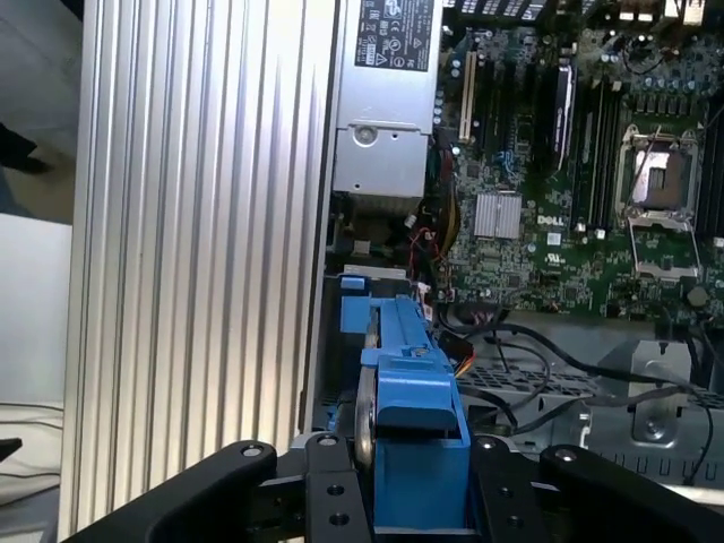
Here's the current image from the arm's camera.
Looking through the camera, the spot at pixel (161, 195) is about 49.4 cm away.
The spot at pixel (548, 438) and the spot at pixel (209, 94) differ in depth, and the closer of them is the spot at pixel (548, 438).
From the lens, the spot at pixel (468, 155) is about 45.3 cm away.
Looking through the camera, the spot at pixel (629, 88) is about 42.8 cm away.
The nearer to the camera, of the spot at pixel (447, 200) and the spot at pixel (201, 328), is the spot at pixel (447, 200).
The straight-line distance between the spot at pixel (548, 438) and the spot at pixel (629, 88) is 33.8 cm.
